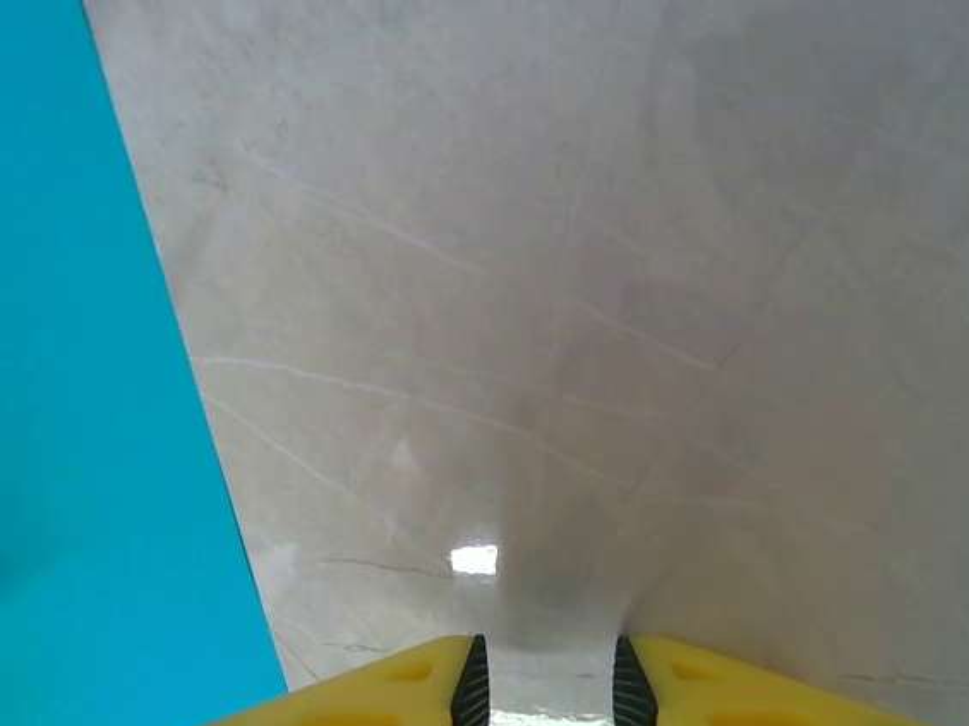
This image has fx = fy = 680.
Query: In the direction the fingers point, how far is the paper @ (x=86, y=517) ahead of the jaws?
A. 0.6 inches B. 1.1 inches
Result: B. 1.1 inches
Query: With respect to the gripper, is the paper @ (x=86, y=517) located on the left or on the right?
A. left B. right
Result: A. left
